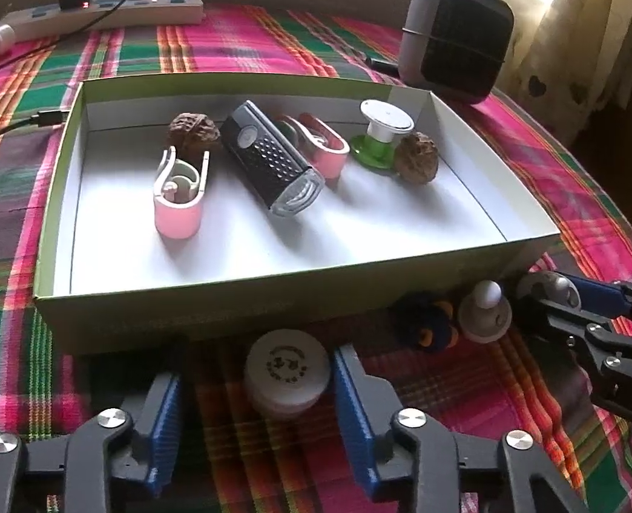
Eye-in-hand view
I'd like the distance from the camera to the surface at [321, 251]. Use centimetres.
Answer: 16.9 cm
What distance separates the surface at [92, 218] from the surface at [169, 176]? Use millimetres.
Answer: 41 mm
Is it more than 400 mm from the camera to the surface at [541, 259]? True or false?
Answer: false
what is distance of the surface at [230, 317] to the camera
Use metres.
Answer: 0.119 m
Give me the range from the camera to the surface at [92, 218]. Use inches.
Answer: 5.7 in
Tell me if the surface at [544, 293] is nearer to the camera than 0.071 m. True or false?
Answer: false
